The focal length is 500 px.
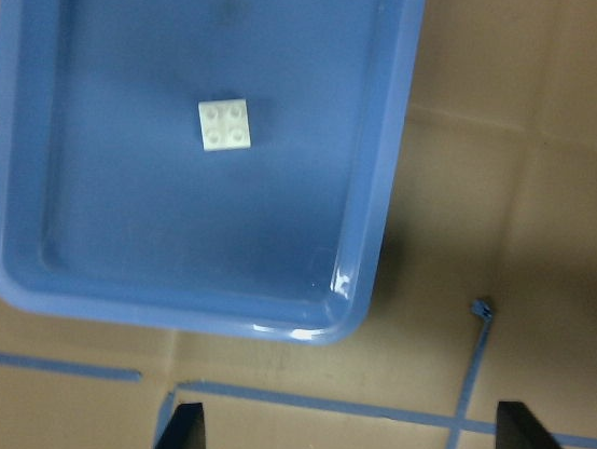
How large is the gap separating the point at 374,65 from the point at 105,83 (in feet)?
0.62

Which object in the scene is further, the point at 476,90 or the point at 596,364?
the point at 596,364

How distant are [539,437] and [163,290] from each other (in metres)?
0.30

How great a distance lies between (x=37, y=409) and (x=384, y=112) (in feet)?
1.12

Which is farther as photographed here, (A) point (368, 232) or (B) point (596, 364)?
(B) point (596, 364)

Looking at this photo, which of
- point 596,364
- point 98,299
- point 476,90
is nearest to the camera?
point 98,299

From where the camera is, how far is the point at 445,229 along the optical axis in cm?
38.8

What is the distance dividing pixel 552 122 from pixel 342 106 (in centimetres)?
16.5

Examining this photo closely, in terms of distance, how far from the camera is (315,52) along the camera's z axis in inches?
14.14

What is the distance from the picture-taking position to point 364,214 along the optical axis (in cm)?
35.3

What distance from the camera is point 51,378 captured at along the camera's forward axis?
15.13 inches

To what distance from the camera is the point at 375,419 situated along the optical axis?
1.342 ft

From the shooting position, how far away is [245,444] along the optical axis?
404 millimetres

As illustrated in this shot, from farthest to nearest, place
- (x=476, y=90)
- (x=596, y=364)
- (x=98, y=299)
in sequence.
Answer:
(x=596, y=364) → (x=476, y=90) → (x=98, y=299)

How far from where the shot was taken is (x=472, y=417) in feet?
1.36

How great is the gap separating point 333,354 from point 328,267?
72 millimetres

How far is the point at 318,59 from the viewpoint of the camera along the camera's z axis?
360 millimetres

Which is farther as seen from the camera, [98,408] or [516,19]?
[98,408]

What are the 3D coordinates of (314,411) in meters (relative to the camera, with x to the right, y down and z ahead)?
(0.013, 0.152, 0.404)

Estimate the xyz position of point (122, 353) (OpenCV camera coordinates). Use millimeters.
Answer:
(-135, 99, 385)

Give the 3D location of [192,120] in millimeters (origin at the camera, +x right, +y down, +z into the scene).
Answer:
(-76, -74, 361)

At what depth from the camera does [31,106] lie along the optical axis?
1.102ft

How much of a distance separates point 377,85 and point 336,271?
0.14 meters
